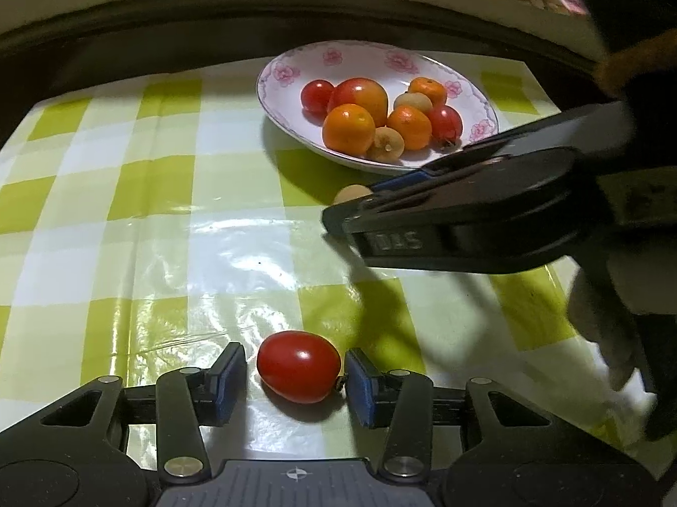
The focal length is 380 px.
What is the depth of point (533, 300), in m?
0.19
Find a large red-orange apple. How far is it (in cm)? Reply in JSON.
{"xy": [360, 91], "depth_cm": 22.4}
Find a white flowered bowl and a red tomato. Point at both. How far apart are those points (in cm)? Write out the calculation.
White flowered bowl: pixel (334, 61), depth ≈ 29.4 cm
Red tomato: pixel (298, 364), depth ≈ 13.4 cm
Gap in the image plane ≈ 22.1 cm
Depth gap = 29.4 - 13.4 = 16.0 cm
Total distance = sqrt(gap in the image plane^2 + depth gap^2) = sqrt(22.1^2 + 16.0^2) = 27.3 cm
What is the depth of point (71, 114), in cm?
27.8
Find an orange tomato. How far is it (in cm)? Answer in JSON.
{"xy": [407, 120], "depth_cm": 22.8}
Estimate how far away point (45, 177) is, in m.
0.23
